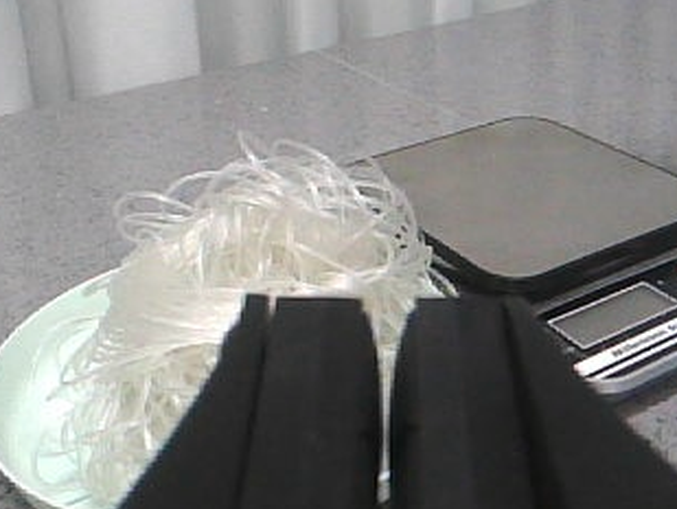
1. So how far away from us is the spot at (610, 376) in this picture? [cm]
39.4 cm.
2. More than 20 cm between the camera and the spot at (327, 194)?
Yes.
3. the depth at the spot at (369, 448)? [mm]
92 mm.
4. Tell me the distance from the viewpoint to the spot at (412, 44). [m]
0.839 m.
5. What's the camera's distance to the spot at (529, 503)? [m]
0.087 m.
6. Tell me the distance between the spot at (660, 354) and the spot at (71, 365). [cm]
23.0 cm.
